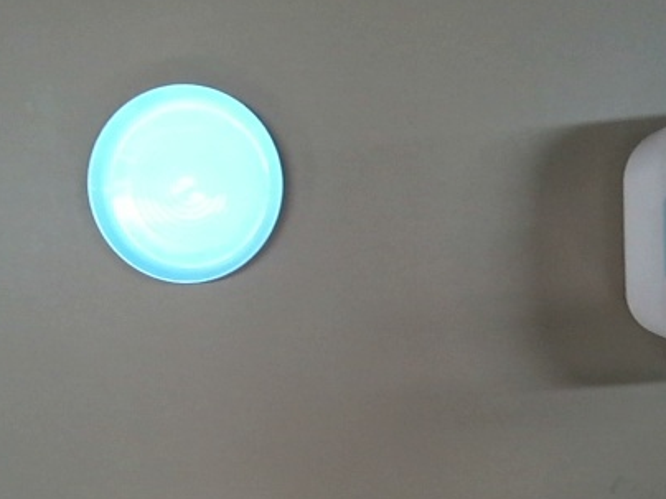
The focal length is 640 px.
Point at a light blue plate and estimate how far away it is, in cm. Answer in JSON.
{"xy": [187, 175], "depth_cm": 61.6}
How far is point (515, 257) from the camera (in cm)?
62.8
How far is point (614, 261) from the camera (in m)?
0.627
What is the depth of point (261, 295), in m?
0.638
